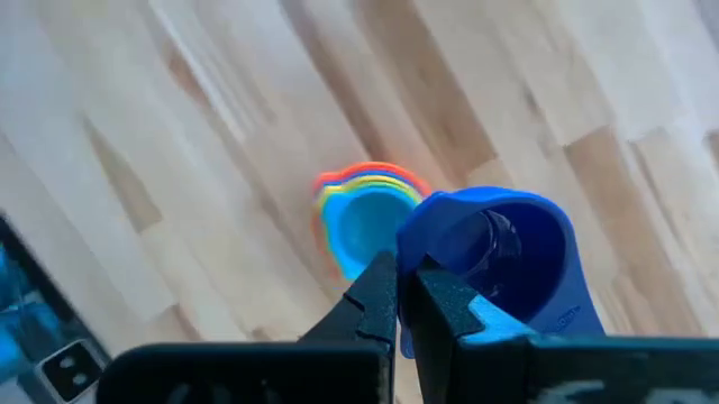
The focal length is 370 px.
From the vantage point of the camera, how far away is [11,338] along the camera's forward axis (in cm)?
30.9

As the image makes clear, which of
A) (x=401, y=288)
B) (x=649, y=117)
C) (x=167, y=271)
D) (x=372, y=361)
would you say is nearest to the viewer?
(x=372, y=361)

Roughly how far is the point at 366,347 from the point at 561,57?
302 millimetres

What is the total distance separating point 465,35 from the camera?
27.3 centimetres

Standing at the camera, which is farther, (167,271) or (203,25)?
(167,271)

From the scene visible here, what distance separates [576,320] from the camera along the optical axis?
11.7 centimetres

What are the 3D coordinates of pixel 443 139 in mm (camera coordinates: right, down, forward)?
(60, -50, 288)

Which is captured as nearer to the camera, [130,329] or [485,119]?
[485,119]

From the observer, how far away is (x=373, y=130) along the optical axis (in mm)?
291

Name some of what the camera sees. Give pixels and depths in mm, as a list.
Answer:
- table (258, 213): 312 mm
- purple cup (494, 264): 126 mm

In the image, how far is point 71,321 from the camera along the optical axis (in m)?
0.344

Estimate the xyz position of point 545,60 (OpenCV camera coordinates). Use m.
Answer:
(0.134, -0.107, 0.271)

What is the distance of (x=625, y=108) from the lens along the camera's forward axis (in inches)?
10.71

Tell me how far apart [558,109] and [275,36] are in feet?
0.742

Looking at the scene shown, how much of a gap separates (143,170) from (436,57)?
0.263 m

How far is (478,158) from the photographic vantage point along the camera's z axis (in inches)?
11.35

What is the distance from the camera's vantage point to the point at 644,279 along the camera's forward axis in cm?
29.4

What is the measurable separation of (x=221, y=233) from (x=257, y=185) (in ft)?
0.182
